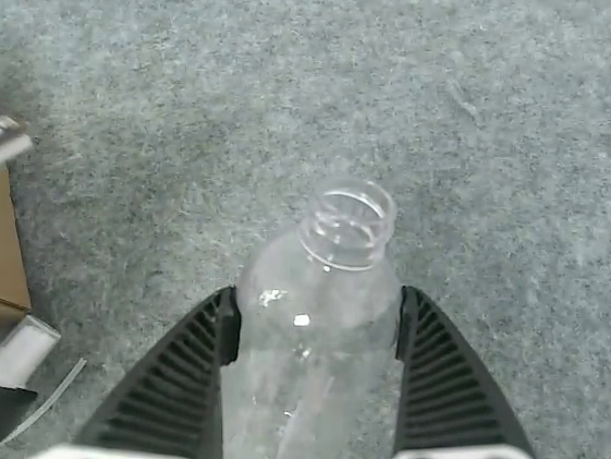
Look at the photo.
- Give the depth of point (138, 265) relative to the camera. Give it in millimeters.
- 258 mm
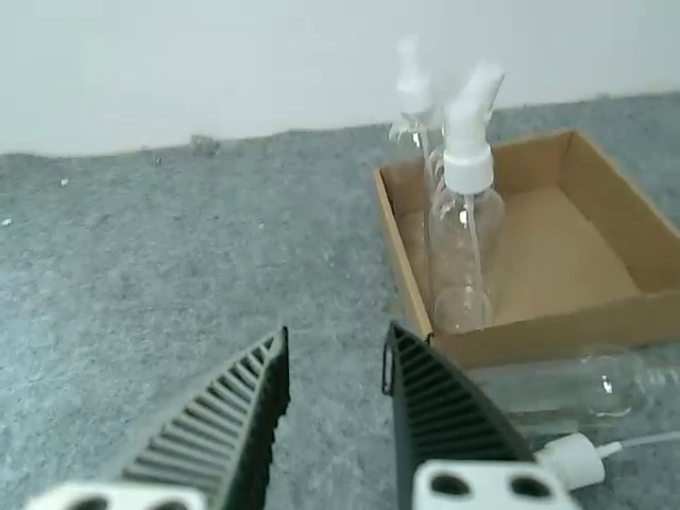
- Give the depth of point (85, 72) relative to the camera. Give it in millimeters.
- 471 mm
